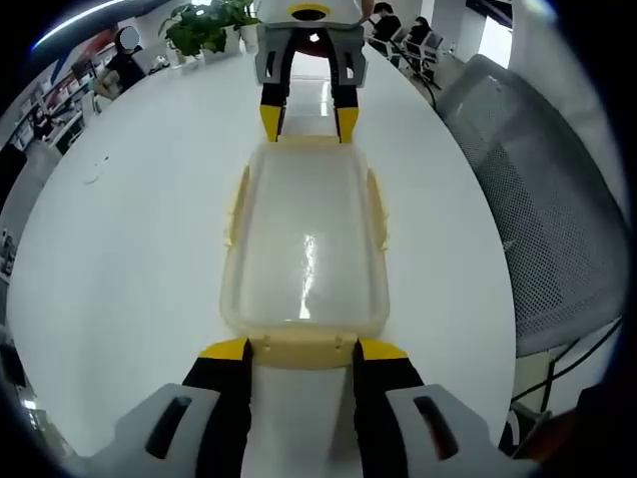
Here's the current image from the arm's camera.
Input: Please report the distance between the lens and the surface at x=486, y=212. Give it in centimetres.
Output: 17.8cm
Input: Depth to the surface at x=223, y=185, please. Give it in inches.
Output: 7.1in
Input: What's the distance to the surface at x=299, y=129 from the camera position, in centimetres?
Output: 22.2cm
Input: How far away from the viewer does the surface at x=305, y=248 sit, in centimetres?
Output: 14.3cm
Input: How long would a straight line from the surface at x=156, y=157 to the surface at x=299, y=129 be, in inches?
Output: 7.7in
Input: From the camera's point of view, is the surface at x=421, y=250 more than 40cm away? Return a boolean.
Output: False
